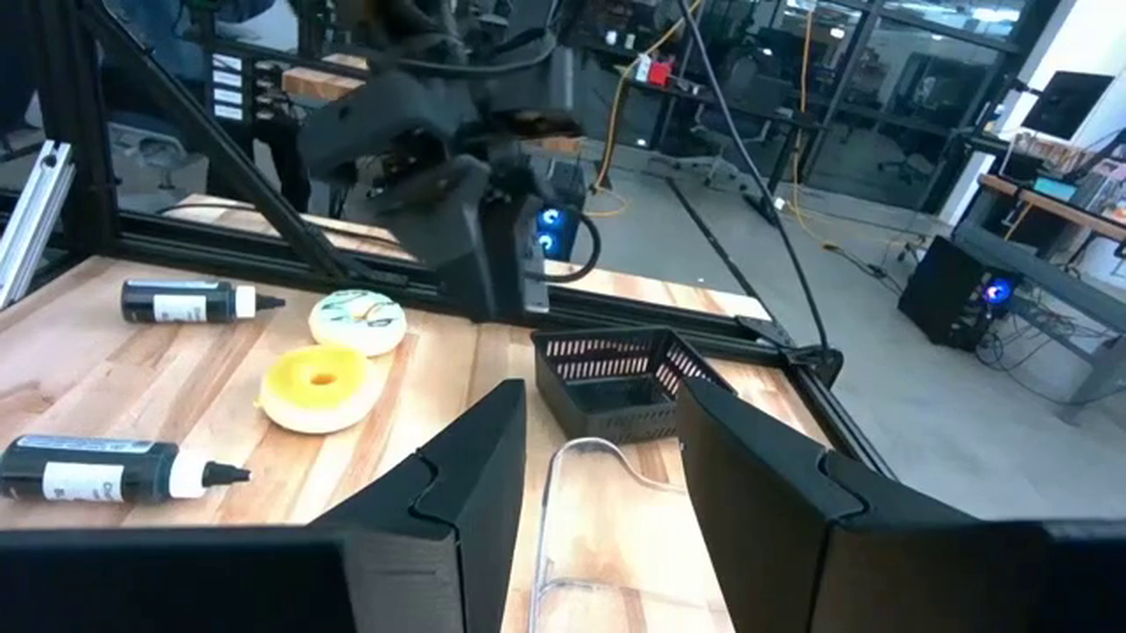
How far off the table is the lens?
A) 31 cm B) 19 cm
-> A)
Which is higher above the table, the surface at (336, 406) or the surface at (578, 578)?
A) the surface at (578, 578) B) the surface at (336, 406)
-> B)
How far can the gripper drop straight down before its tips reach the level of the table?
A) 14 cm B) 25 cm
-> B)
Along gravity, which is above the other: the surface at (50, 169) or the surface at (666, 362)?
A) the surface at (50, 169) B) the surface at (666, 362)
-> A)
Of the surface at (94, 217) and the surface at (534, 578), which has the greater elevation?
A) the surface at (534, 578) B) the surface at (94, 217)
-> B)
